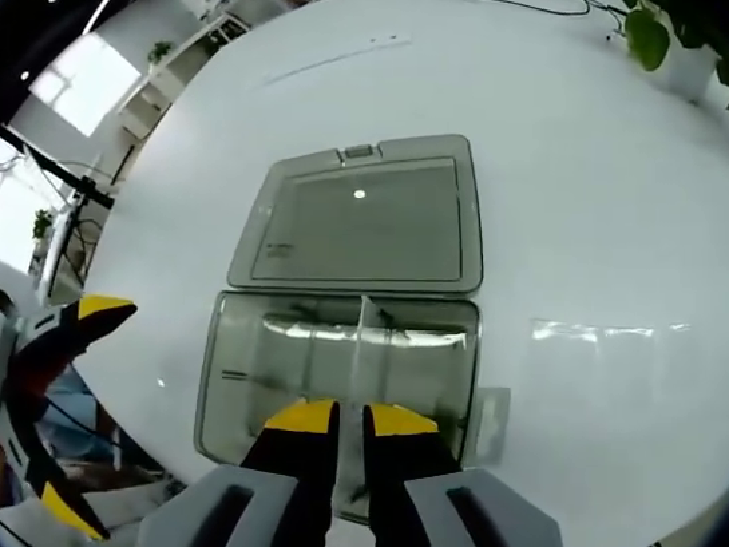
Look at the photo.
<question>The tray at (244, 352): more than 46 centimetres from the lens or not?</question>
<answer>Nope</answer>
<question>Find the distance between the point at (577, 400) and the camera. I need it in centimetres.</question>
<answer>Estimated at 12.0 centimetres.</answer>
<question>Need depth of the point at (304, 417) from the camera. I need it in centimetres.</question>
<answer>9.1 centimetres, roughly.</answer>
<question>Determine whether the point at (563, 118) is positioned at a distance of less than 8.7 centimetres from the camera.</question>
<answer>Nope</answer>
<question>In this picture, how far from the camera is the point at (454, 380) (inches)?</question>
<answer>Around 5.9 inches.</answer>
